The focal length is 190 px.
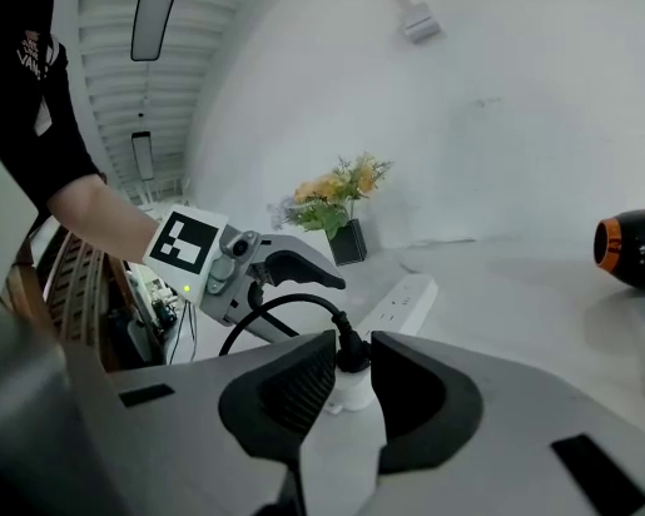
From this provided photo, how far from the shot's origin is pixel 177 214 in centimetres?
16.7

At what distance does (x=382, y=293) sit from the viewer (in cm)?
34.3

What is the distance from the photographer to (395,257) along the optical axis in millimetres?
488

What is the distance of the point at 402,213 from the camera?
1.644 ft

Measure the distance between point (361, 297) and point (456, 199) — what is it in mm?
337

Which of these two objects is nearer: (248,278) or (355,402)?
(355,402)

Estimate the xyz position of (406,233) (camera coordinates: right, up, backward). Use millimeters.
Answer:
(246, 69, -516)

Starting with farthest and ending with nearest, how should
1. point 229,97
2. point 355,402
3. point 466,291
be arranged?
point 229,97, point 466,291, point 355,402

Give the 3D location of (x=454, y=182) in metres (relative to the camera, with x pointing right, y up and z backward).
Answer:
(0.320, 0.182, -0.372)

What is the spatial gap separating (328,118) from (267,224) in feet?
2.277

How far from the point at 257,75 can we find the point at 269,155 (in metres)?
0.484

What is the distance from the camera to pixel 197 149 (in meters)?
1.838

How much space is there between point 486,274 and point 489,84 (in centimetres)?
42.9

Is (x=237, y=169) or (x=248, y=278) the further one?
(x=237, y=169)

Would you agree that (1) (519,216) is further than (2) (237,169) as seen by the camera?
No

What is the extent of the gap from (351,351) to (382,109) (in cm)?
58.1

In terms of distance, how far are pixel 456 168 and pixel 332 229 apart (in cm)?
35.0

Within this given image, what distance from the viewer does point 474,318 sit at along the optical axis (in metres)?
0.185

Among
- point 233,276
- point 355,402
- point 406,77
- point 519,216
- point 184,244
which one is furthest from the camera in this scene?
point 406,77

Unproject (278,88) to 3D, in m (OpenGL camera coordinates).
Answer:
(-0.225, 0.759, -0.661)

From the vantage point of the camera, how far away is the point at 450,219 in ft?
1.351

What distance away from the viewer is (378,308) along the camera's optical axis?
234 millimetres

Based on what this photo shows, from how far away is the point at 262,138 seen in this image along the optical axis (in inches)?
33.79
